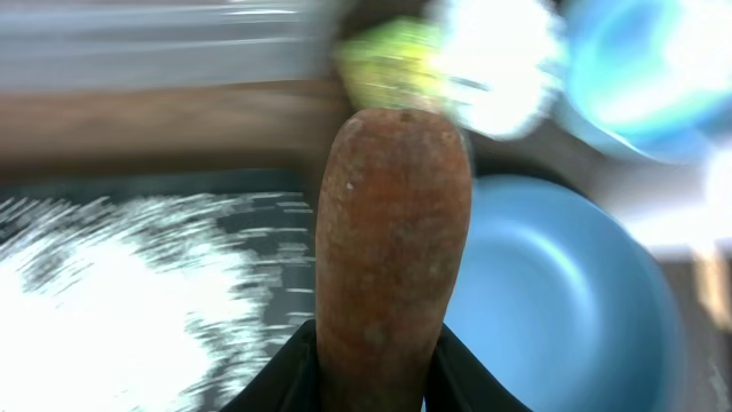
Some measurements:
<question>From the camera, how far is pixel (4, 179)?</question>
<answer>Close to 251 mm.</answer>
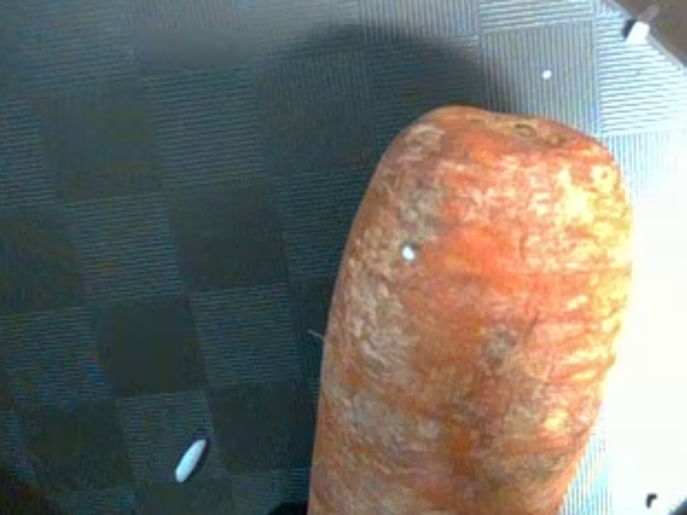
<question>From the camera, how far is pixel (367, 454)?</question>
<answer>Close to 68 mm.</answer>
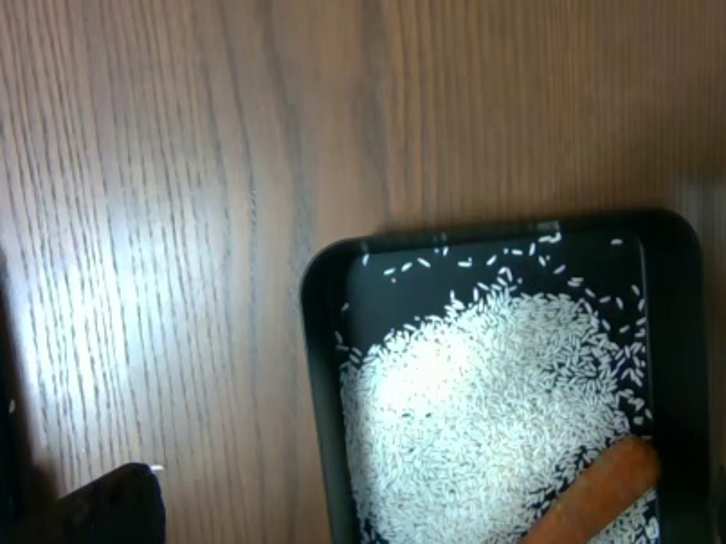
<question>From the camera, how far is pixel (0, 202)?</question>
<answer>Close to 301 mm.</answer>
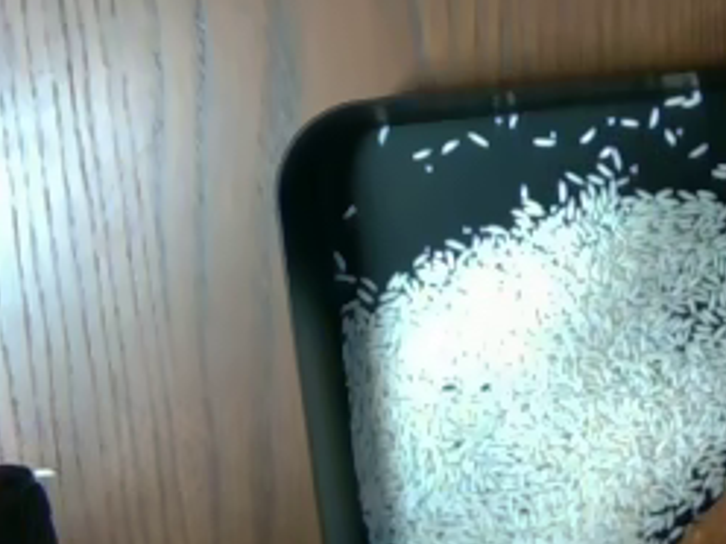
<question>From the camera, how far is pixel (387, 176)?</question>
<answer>Close to 299 mm.</answer>
